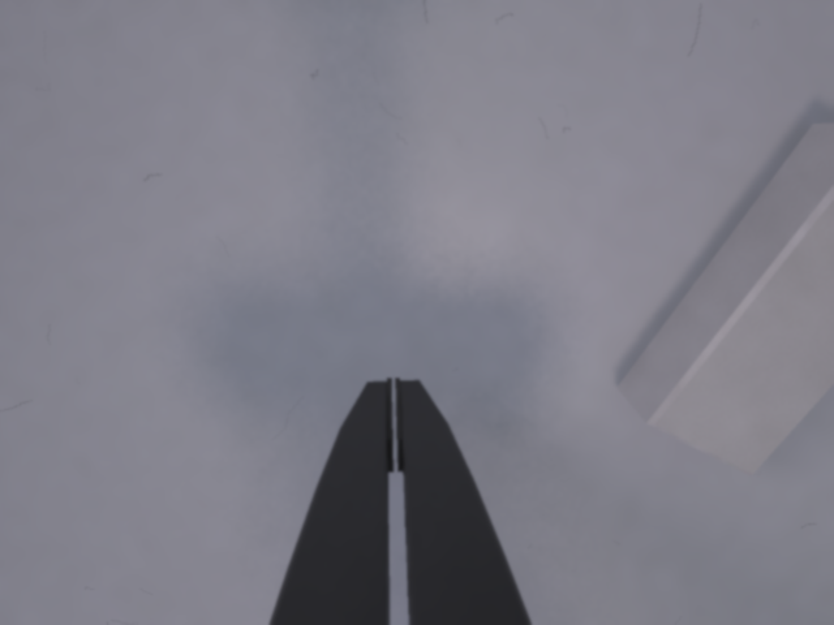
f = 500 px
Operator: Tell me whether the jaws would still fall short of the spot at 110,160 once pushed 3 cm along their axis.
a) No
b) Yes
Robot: b
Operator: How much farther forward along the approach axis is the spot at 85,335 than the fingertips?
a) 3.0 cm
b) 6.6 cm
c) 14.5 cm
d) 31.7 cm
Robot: a
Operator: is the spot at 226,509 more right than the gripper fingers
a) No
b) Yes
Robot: a
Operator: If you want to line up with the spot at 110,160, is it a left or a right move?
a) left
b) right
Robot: a
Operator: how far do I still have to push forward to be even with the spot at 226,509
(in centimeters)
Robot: 1.0 cm
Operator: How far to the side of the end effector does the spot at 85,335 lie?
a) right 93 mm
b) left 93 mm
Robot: b
